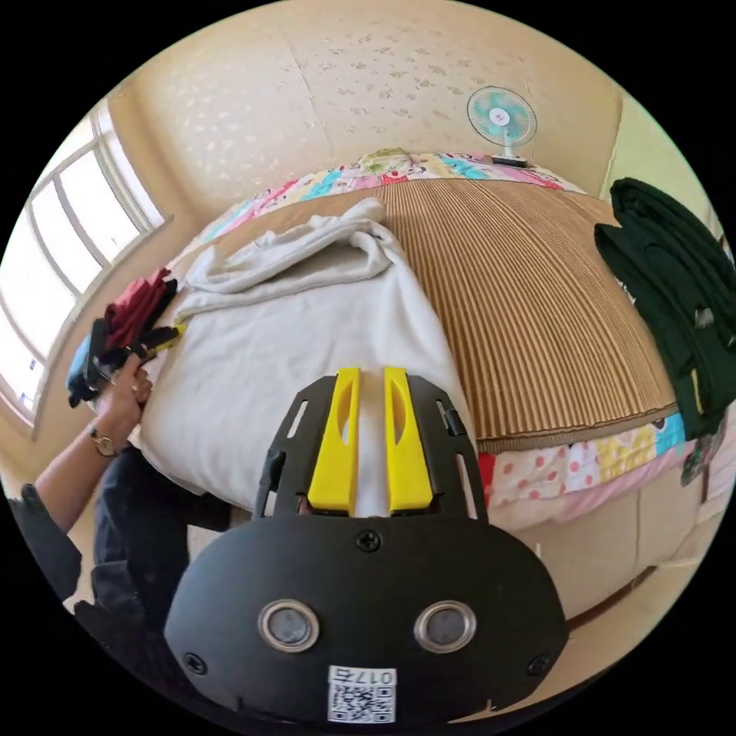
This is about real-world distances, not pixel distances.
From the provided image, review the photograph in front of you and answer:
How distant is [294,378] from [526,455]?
244mm

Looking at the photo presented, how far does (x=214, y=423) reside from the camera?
0.219 metres

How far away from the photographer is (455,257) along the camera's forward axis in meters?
0.297

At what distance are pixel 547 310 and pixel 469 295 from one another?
4.41 inches

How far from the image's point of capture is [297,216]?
23.17 inches

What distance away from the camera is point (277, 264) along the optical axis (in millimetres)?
312

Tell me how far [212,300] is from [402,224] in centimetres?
42.5

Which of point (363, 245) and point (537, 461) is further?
point (363, 245)

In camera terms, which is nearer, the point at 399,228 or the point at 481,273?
the point at 481,273

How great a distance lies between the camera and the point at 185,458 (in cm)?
21.5

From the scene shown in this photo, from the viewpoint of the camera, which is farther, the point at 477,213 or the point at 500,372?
the point at 477,213

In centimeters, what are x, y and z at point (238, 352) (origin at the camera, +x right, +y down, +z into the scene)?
(-18.3, -3.2, 27.3)

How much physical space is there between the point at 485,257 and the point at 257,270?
0.386 meters

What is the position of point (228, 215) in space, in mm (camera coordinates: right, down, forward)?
(-988, -1139, 1097)

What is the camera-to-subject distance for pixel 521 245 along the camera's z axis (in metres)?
0.291

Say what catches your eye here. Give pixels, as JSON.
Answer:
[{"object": "window", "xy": [57, 253]}]

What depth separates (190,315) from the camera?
1.207 feet

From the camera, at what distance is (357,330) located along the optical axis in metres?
0.238
